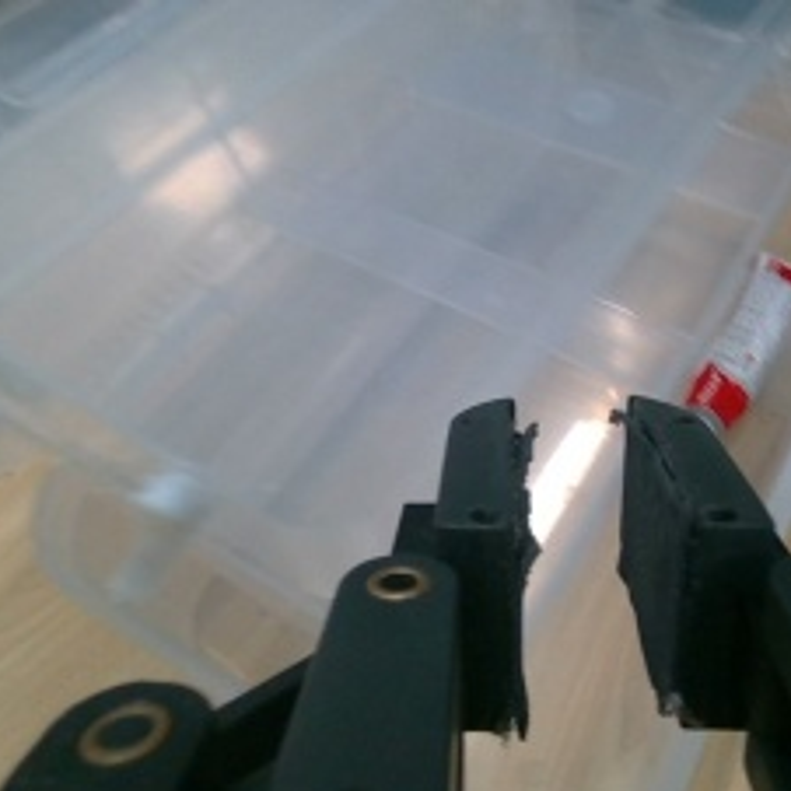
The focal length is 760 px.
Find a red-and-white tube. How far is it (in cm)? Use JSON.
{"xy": [733, 372], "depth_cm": 32.9}
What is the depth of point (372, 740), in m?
0.053
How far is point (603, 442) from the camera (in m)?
0.332
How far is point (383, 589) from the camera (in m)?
0.072
